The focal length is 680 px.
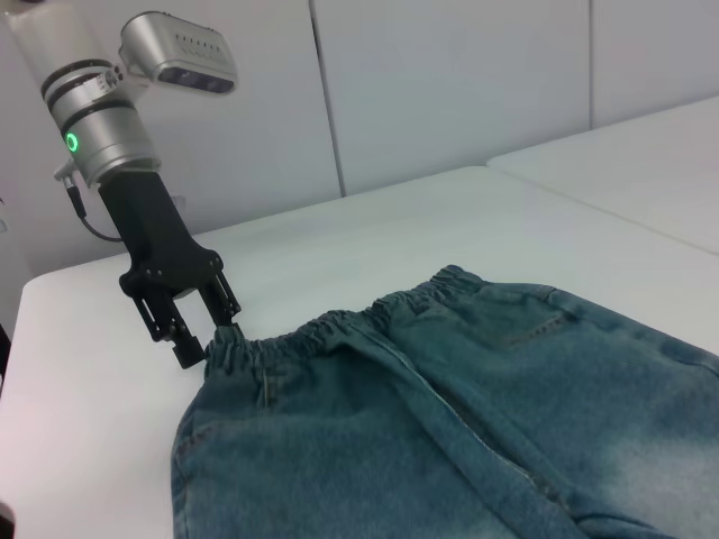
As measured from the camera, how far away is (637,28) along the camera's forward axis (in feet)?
3.184

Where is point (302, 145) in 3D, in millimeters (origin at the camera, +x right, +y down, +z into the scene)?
(-81, -161, 871)

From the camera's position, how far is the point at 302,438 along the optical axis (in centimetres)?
45.0

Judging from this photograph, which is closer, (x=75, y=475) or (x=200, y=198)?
(x=75, y=475)

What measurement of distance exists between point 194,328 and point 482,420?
0.979 ft

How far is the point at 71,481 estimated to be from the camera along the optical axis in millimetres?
451

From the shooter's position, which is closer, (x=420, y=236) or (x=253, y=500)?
(x=253, y=500)

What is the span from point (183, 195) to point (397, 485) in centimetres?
55.3

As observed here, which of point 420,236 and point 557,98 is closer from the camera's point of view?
point 420,236

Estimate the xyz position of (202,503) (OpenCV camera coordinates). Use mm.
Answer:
(-98, 139, 410)

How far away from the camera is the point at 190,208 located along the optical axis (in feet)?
2.807

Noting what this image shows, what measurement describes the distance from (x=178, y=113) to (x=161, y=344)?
0.326 m

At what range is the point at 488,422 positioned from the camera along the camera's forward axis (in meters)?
0.432

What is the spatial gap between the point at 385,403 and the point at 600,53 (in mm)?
710

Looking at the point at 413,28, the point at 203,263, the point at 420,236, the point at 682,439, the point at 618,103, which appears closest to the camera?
the point at 682,439

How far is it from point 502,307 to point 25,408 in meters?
0.391

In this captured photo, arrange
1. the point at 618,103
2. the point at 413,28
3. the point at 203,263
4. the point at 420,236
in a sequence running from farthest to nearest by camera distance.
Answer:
1. the point at 618,103
2. the point at 413,28
3. the point at 420,236
4. the point at 203,263

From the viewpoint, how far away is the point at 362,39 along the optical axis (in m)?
0.847

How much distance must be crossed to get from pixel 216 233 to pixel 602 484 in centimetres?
59.8

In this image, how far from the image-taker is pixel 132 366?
57.7cm

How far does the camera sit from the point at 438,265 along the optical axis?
66.1cm

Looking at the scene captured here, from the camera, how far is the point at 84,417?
0.518 metres

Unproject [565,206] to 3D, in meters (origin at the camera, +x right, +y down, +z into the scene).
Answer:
(0.220, -0.072, 0.754)
